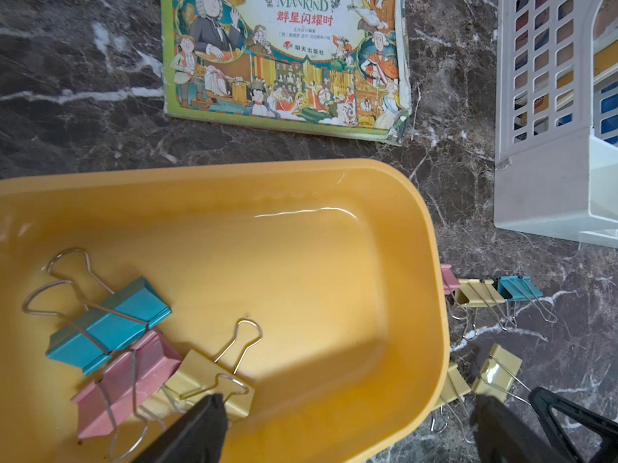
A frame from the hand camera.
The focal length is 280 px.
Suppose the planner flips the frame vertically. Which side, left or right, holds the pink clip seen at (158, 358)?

left

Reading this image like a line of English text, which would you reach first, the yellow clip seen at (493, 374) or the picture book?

the picture book

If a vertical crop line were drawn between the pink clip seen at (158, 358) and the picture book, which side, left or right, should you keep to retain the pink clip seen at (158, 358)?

left

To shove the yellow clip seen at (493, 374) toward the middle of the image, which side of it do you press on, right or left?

right

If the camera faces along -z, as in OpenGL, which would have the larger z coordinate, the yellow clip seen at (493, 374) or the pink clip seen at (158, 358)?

the pink clip

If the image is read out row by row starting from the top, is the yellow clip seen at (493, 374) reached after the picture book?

yes

